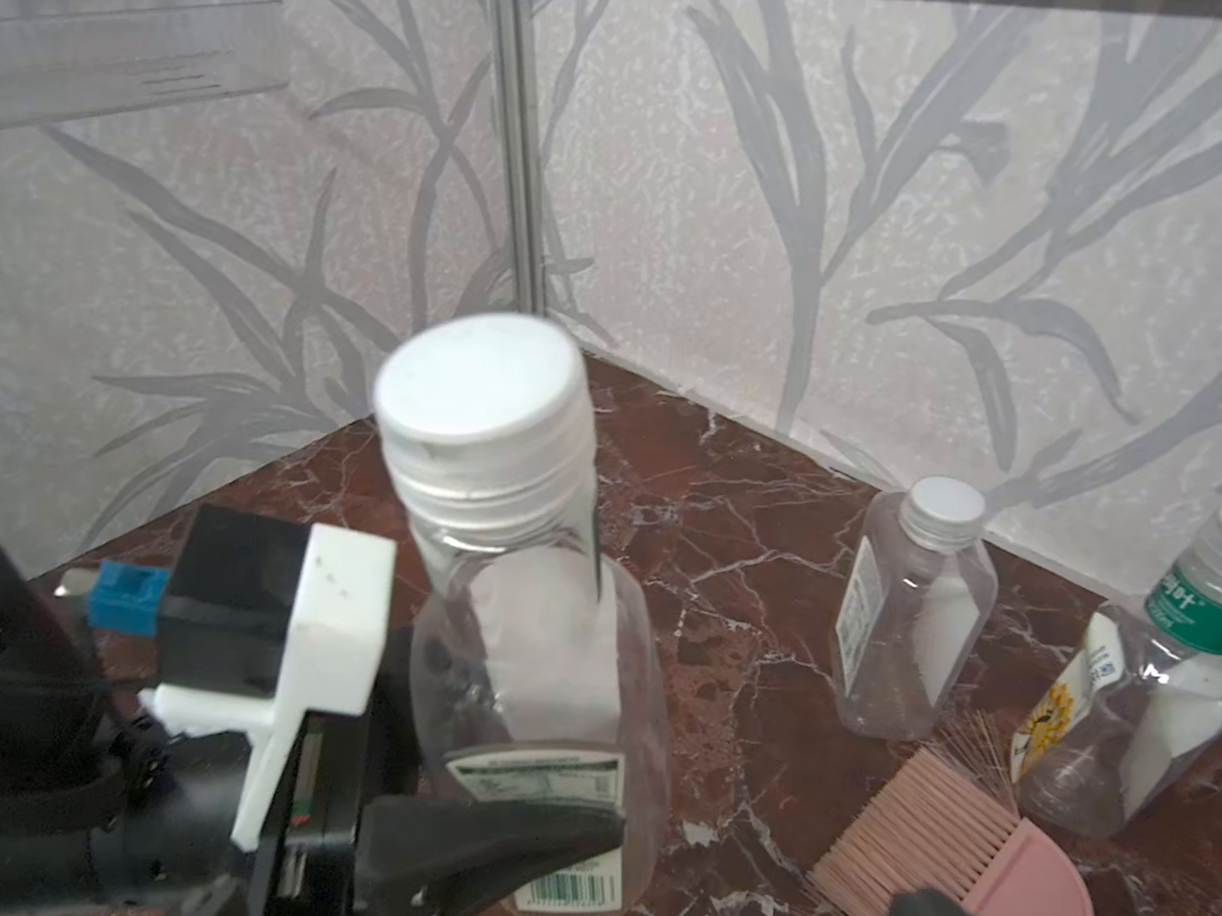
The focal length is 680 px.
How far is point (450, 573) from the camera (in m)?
0.137
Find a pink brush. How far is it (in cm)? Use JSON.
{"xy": [935, 834], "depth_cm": 40.4}
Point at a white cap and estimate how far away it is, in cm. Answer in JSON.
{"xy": [941, 515], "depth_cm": 37.0}
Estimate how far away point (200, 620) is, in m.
0.138
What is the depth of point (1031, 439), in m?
0.566
